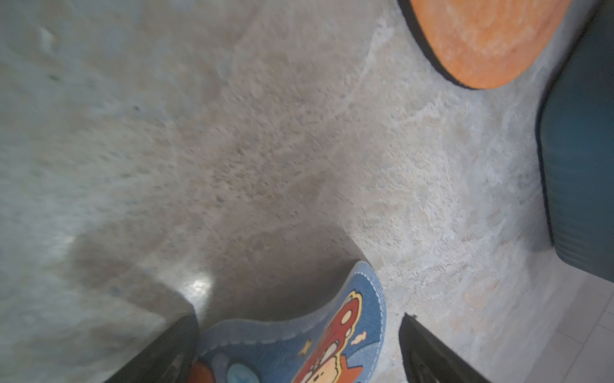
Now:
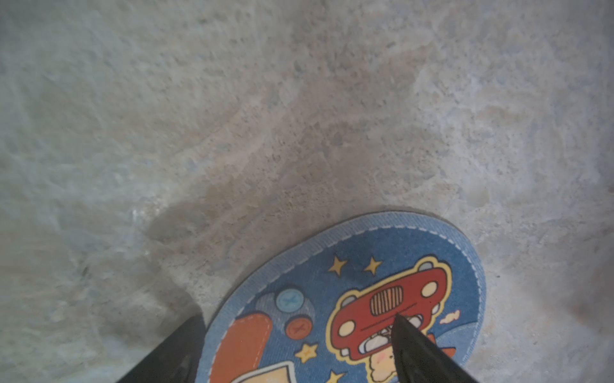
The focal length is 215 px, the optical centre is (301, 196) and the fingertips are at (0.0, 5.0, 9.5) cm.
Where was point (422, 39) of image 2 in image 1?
[321, 166]
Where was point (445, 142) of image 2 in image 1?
[346, 232]
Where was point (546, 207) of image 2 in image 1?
[424, 260]
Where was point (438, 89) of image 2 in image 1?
[337, 197]
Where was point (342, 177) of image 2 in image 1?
[264, 272]
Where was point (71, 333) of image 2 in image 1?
out of view
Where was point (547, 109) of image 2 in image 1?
[415, 198]
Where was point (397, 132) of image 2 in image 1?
[308, 231]
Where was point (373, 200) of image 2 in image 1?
[292, 284]
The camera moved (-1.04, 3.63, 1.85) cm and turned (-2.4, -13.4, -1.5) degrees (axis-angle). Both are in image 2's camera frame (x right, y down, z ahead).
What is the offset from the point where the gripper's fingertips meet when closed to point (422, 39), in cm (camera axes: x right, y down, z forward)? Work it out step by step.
In image 1: (321, 166)
Lens distortion: small
With the camera's turn undone = (321, 166) rotated by (2.4, 13.4, 1.5) degrees = (375, 156)
Disparity in y = 156 - 39 = 117 px
Pixels from centre = 156 - 196 = -40 px
Depth = (focal length * move down - pixels from centre * move ahead) / disparity = (215 * 3.63 - (-40) * 1.85) / 117 = (780.45 - (-74)) / 117 = 854.45 / 117 = 7.3 cm
Right of the camera ≈ 4.1 cm
Down from the camera ≈ -5.0 cm
Offset = (right, down, depth) - fingertips = (4.1, -5.0, 7.3) - (0.0, 5.0, 9.5) = (4.1, -10.0, -2.2) cm
Would the fingertips close on that exact spot? no
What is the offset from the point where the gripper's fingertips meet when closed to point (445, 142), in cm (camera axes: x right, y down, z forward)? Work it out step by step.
In image 1: (346, 232)
Lens distortion: small
With the camera's turn undone = (346, 232) rotated by (2.4, 13.4, 1.5) degrees = (401, 227)
Disparity in y = 227 - 142 = 85 px
Pixels from centre = 227 - 196 = 31 px
Depth = (focal length * move down - pixels from centre * move ahead) / disparity = (215 * 3.63 - 31 * 1.85) / 85 = (780.45 - 57.35) / 85 = 723.1 / 85 = 8.5 cm
Right of the camera = (x - centre x) * depth / focal length = (445 - 301) * 8.5 / 215 = 5.7 cm
Down from the camera = (y - centre y) * depth / focal length = (142 - 196) * 8.5 / 215 = -2.1 cm
Offset = (right, down, depth) - fingertips = (5.7, -2.1, 8.5) - (0.0, 5.0, 9.5) = (5.7, -7.1, -1.0) cm
Would the fingertips close on that exact spot? no
